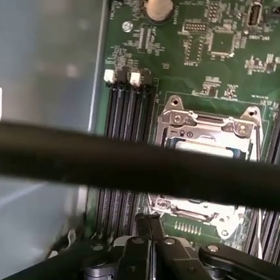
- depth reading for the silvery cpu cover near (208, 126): 0.186 m.
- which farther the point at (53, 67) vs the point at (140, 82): The point at (140, 82).
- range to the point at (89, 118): 0.204 m.
